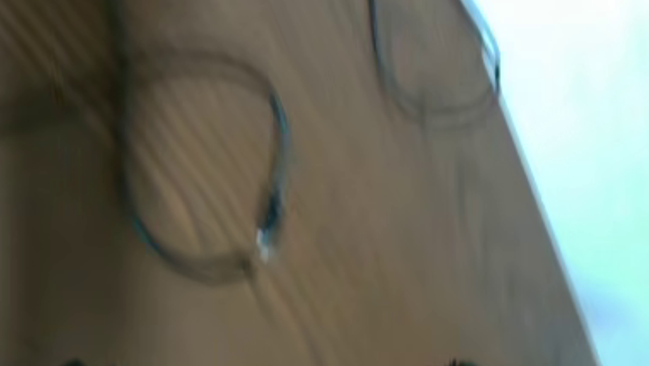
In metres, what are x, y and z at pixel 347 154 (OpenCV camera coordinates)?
(0.017, -0.023, 0.460)

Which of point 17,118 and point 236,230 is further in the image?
point 236,230

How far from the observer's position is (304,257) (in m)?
0.439

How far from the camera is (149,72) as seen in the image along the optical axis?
323 millimetres

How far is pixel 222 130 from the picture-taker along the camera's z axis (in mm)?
367

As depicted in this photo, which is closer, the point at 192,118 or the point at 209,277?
the point at 192,118

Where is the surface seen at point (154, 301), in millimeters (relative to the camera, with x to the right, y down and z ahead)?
(-109, 76, 345)

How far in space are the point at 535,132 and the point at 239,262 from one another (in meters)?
0.395

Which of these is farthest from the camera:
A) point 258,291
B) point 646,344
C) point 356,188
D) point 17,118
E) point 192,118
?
point 646,344

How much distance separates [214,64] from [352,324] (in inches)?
10.34

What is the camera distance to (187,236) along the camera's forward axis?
1.172 feet

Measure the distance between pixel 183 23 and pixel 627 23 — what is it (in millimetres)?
366

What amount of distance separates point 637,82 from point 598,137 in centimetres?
8.4

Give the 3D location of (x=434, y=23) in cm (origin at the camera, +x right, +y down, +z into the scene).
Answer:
(9.8, -14.5, 51.9)

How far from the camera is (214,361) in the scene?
0.387 m

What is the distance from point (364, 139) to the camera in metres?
0.471

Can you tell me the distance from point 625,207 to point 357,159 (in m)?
0.361

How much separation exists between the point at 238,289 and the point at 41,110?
0.604 feet

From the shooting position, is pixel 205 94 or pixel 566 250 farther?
pixel 566 250

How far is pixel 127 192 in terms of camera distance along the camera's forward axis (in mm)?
323

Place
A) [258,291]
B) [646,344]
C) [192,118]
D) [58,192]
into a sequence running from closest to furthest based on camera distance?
[58,192]
[192,118]
[258,291]
[646,344]

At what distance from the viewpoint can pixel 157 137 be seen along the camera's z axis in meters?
0.333

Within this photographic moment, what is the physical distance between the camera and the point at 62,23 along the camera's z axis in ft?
0.929
